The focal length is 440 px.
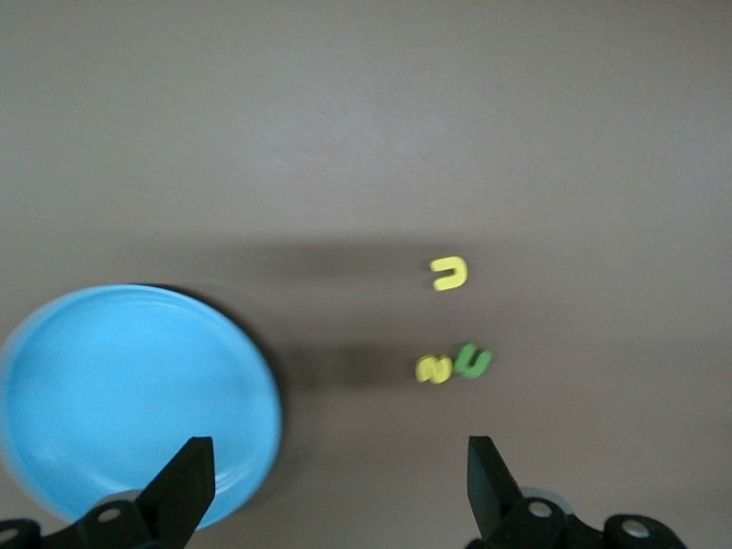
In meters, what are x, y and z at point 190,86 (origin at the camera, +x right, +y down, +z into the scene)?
(-0.123, -0.133, 0.303)

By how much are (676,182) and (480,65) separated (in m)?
0.172

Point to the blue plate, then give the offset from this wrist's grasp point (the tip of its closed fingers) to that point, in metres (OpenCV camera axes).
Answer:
[125, 400], offset (-0.177, 0.031, 0.173)

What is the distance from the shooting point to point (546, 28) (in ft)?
1.006

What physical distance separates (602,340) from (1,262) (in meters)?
0.458

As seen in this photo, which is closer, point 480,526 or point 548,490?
point 480,526

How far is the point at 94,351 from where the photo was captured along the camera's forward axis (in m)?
0.329

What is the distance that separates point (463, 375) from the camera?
351mm

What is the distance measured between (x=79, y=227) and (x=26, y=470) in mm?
185

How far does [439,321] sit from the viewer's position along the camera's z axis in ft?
1.121

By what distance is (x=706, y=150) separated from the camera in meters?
0.327

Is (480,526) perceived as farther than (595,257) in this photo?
No

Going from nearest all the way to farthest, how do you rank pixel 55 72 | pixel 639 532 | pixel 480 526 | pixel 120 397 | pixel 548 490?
pixel 639 532 → pixel 480 526 → pixel 55 72 → pixel 120 397 → pixel 548 490

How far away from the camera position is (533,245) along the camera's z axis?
334mm

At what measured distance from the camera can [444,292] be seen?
1.109 ft

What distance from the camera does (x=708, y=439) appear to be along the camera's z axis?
37.3cm

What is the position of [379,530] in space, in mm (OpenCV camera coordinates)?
(8, 213, 374)

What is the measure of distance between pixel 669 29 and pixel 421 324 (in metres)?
0.274
